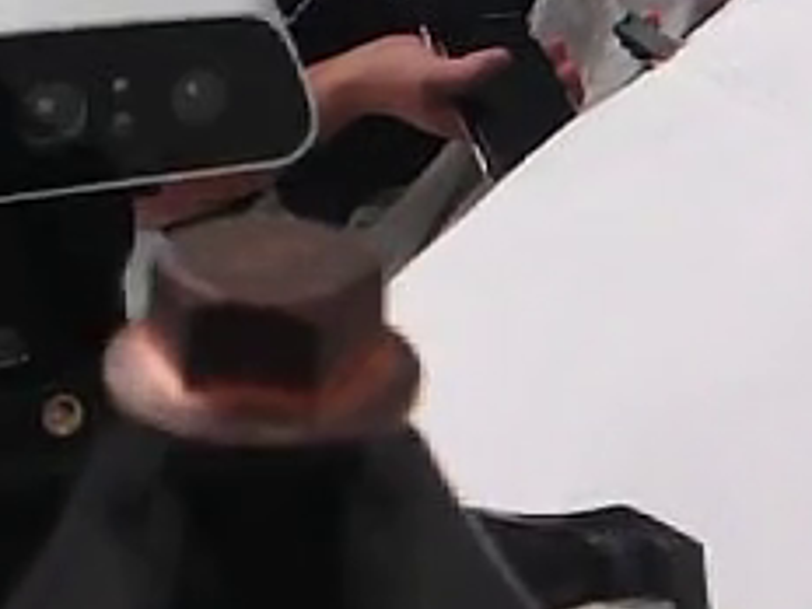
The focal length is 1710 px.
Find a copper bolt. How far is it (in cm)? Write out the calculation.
Pixel: (267, 344)
Edge pixels: (262, 215), (262, 446)
Span in pixels = 446 - 215 = 231 px
Physical span ≈ 1.5 cm
Depth = focal length * physical span / span in pixels = 1710 * 1.5 / 231 = 11.1 cm
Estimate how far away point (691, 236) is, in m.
0.58
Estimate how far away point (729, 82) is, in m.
0.65
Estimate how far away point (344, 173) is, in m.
1.21
